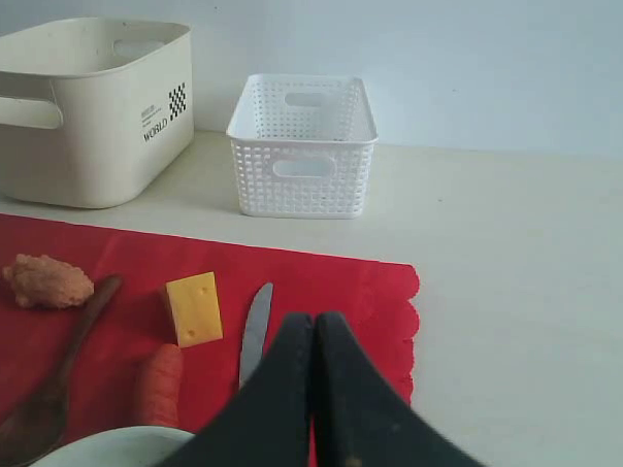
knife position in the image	column 255, row 331
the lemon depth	No lemon in view
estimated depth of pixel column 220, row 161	62.4 centimeters
